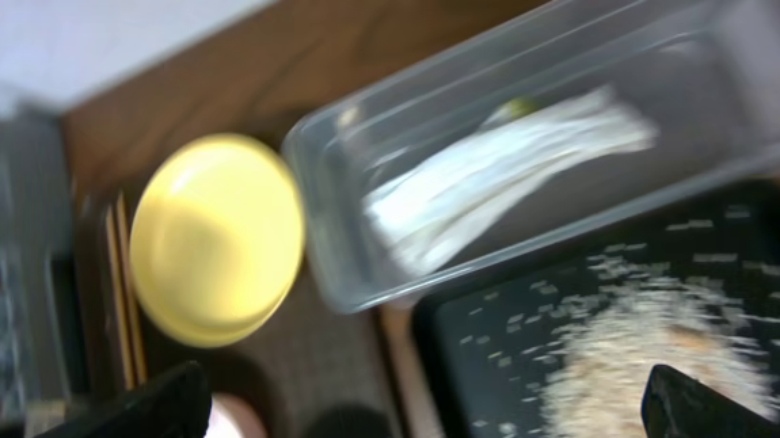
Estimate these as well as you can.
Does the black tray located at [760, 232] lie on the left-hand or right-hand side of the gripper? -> Right
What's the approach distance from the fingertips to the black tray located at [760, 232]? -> 21.1 cm
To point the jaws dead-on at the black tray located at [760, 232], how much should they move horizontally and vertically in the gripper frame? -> 23.7 cm right, 4.9 cm down
